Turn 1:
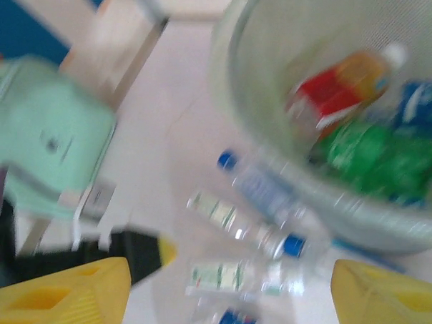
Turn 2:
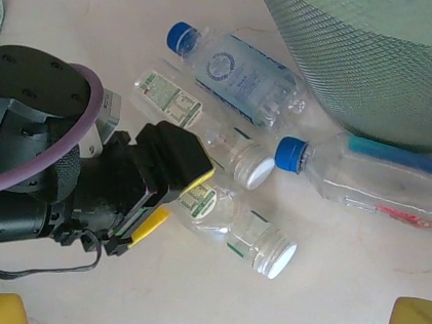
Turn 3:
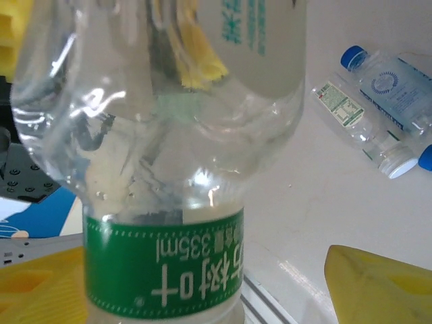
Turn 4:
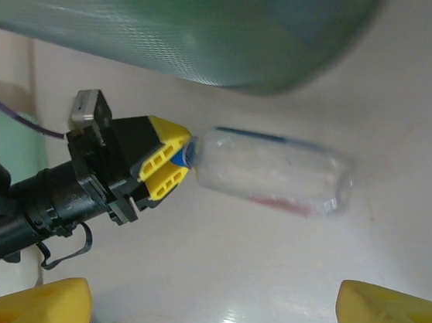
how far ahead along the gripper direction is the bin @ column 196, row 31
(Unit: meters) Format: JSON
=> {"value_m": 0.112}
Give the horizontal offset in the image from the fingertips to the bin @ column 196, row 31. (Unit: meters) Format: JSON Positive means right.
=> {"right_m": -0.010}
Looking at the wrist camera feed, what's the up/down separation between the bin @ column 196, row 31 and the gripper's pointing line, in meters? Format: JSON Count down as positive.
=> {"down_m": -0.073}
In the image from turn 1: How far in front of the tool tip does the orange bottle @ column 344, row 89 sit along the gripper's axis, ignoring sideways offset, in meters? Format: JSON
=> {"value_m": 0.214}
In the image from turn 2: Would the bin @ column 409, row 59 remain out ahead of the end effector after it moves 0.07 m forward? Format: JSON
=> {"value": true}
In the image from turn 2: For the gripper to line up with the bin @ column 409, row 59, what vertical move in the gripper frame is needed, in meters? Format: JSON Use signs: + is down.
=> {"down_m": -0.039}
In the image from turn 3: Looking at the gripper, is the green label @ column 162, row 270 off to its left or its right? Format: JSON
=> {"value": "left"}
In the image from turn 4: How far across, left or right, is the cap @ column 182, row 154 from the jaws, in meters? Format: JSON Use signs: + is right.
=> {"right_m": -0.029}
